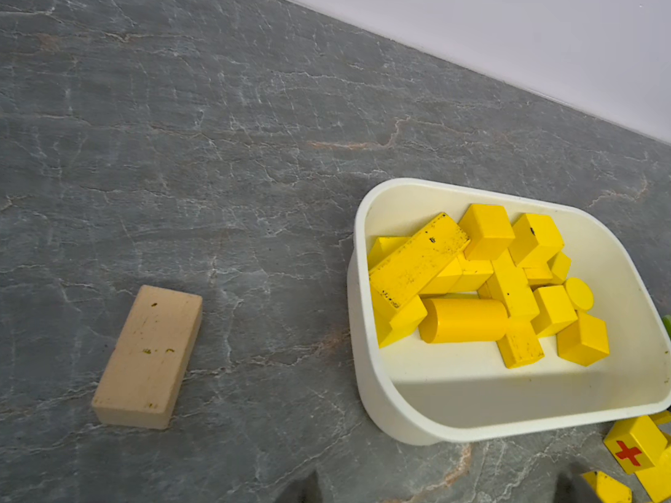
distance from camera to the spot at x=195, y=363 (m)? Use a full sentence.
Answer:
Measured from the camera, the spot at x=195, y=363 is 0.255 metres away.
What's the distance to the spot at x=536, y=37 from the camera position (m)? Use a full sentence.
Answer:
The camera sees the spot at x=536, y=37 at a depth of 0.519 metres.
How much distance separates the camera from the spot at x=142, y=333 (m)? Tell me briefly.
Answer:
The depth of the spot at x=142, y=333 is 0.229 metres.
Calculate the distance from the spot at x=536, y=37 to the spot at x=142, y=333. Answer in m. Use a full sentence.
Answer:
Between the spot at x=536, y=37 and the spot at x=142, y=333, the distance is 0.555 metres.
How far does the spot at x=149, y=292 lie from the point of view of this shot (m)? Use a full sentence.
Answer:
The camera is separated from the spot at x=149, y=292 by 0.240 metres.
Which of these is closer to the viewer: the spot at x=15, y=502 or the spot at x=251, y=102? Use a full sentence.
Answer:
Comparing how far the spot at x=15, y=502 and the spot at x=251, y=102 are from the camera, the nearer is the spot at x=15, y=502.
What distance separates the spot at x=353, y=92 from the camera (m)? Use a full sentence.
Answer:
From the lens, the spot at x=353, y=92 is about 0.428 metres away.
